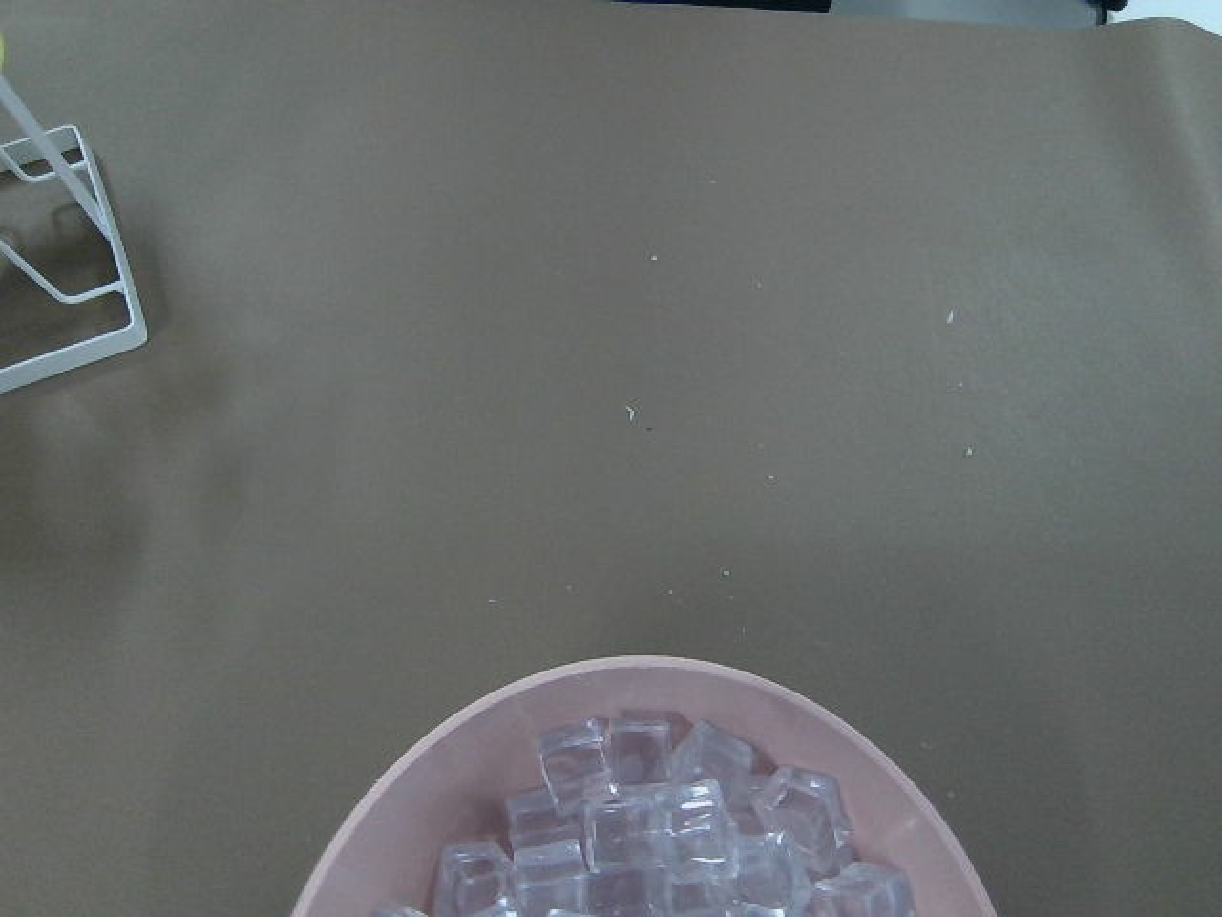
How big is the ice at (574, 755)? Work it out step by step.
True span ≈ 2.4 cm
Opposite edges: (566, 726), (587, 797)
Apparent span = √((587 - 566)² + (797 - 726)²) = 74 px
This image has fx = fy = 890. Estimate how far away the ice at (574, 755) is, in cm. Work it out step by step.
Distance = focal length × true span / apparent span = 890 × 2.4 / 74 = 28.9 cm
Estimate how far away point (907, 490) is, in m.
0.396
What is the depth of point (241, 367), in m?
0.407
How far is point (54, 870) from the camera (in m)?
0.322
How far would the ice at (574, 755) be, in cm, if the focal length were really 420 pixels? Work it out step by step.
Distance = focal length × true span / apparent span = 420 × 2.4 / 74 = 13.6 cm
